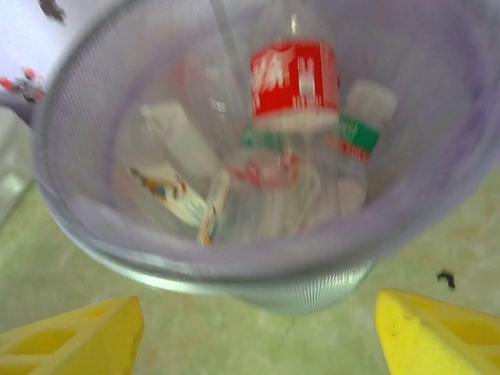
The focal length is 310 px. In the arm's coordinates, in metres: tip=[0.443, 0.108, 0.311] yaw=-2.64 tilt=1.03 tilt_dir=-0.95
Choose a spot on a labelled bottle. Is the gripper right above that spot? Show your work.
Labelled bottle: pixel (294, 58)
Where the gripper would land: (310, 364)
Gap right in the picture ≈ 0.023 m (as if seen from straight overhead; perspective puts the point's pixel left of the landing spot)
Gap up in the picture ≈ 0.153 m
Picture right, in the arm's axes = (cos(yaw), sin(yaw)) = (cos(-2.64), sin(-2.64)) = (-0.877, -0.481)
Picture up, in the arm's axes = (-sin(yaw), cos(yaw)) = (0.481, -0.877)
Move = gap right * picture right + gap up * picture up = 0.023 * (-0.877, -0.481) + 0.153 * (0.481, -0.877) = (0.053, -0.145) m
Target = tip + move = (0.443, 0.108) + (0.053, -0.145) = (0.496, -0.037) m
Distance to move = sqrt(0.053^2 + (-0.145)^2) = 0.154 m
Lined up (within 0.02 m)? 0.154 >= 0.02, so no
